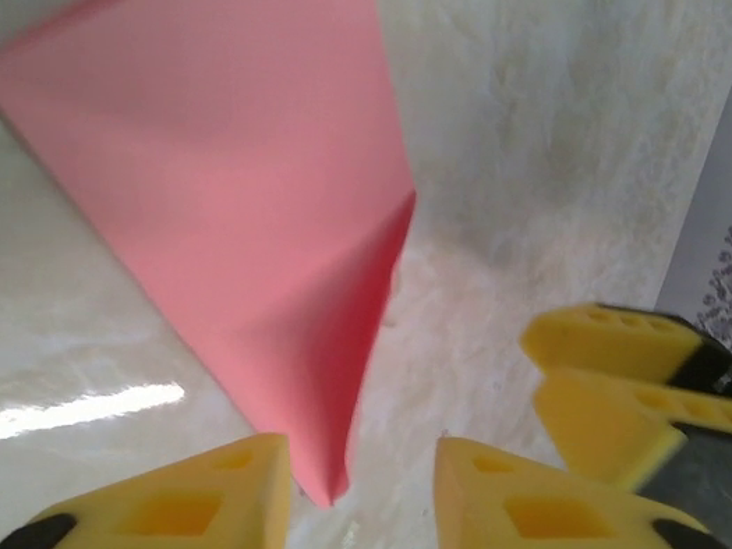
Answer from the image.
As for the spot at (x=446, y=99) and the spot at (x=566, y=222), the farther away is the spot at (x=566, y=222).
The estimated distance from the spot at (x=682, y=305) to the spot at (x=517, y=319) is 0.539 metres.
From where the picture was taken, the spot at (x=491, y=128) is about 0.233 metres away.
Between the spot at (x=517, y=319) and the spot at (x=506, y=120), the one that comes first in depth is the spot at (x=506, y=120).
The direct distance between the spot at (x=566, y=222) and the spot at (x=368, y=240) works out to 0.194 metres.
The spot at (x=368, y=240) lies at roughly 0.192 metres from the camera.
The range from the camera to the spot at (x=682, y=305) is 0.745 metres.
